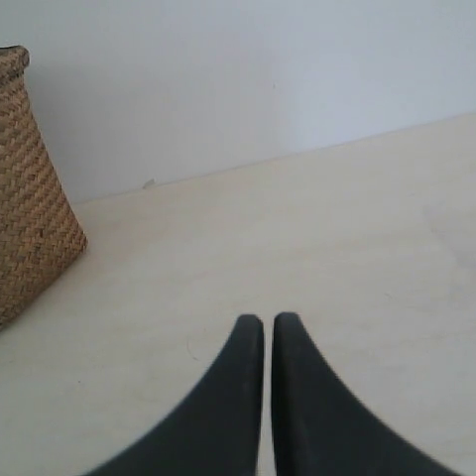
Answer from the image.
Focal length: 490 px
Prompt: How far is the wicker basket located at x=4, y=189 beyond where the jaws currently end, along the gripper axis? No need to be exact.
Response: 35 centimetres

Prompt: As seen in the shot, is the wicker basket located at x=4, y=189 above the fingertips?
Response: yes

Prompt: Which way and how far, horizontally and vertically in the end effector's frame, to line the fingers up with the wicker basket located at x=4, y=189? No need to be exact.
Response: 25 centimetres to the left and 7 centimetres down

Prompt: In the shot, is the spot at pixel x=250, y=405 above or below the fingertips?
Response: below

